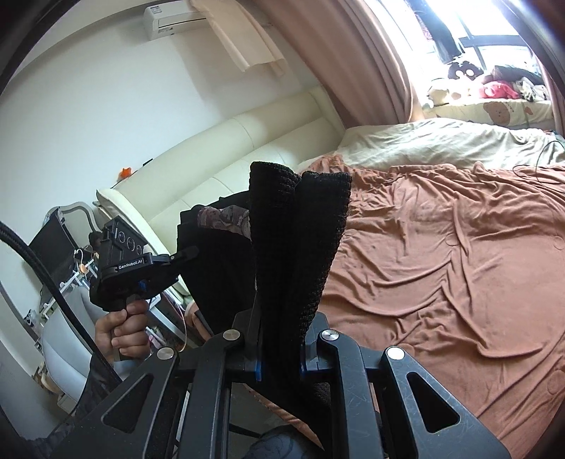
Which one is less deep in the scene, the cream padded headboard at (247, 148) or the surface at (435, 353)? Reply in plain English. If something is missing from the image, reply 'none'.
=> Between the cream padded headboard at (247, 148) and the surface at (435, 353), the one more in the foreground is the surface at (435, 353).
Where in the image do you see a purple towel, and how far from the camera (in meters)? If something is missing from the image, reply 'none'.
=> none
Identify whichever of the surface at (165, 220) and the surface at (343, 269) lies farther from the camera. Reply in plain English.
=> Of the surface at (165, 220) and the surface at (343, 269), the more remote from the camera is the surface at (165, 220).
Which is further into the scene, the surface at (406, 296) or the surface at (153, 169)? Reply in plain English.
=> For the surface at (406, 296) versus the surface at (153, 169), the deeper object is the surface at (153, 169).
